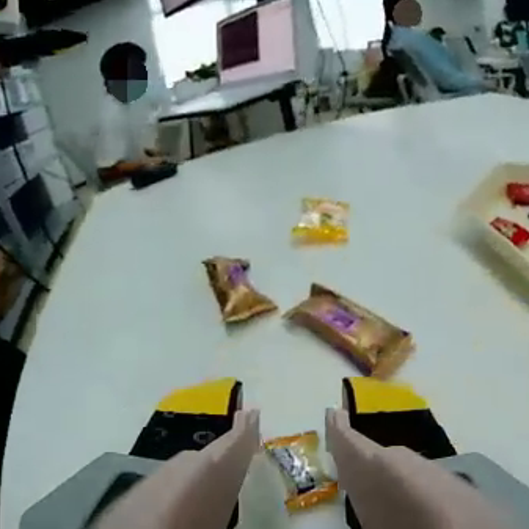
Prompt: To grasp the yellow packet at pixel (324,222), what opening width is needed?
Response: My estimate is 1.9 inches.

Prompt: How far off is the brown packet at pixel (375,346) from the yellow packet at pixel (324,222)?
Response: Approximately 6.1 inches.

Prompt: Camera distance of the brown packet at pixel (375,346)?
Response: About 6.9 inches from the camera.

